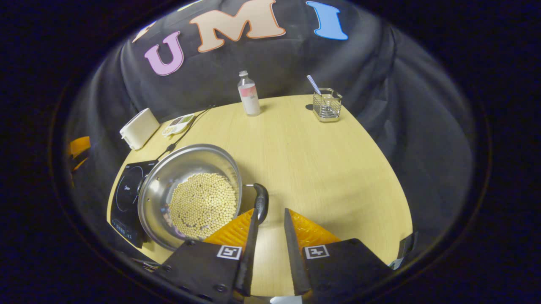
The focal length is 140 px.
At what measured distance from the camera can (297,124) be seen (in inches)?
16.89

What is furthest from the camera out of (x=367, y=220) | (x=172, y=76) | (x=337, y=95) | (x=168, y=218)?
(x=172, y=76)

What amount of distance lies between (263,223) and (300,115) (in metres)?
0.412

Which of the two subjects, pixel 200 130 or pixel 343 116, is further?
pixel 200 130

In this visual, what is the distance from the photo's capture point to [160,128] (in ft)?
1.876

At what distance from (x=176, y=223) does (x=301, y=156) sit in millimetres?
357

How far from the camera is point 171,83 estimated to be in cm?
46.9

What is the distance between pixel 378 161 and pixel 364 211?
163 mm

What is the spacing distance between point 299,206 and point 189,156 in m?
0.273

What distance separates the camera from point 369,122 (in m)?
0.631

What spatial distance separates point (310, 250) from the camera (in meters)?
0.062

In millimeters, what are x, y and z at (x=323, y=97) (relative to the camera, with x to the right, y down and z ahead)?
(157, -196, 348)

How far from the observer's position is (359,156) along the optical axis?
0.302 meters

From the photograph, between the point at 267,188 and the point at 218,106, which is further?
the point at 218,106

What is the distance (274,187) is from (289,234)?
0.187 m

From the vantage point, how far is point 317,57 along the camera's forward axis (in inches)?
16.23

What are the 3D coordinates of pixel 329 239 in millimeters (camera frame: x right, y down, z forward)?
(44, 72, 77)

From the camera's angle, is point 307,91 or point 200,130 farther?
point 307,91

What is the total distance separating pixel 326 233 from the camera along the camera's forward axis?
3.41 inches

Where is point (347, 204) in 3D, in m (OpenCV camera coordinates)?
(0.154, 0.111, 0.226)

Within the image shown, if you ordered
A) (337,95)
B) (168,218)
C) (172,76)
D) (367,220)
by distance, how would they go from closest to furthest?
1. (367,220)
2. (168,218)
3. (337,95)
4. (172,76)

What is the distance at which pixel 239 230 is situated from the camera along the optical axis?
0.324 feet

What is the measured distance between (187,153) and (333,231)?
361mm
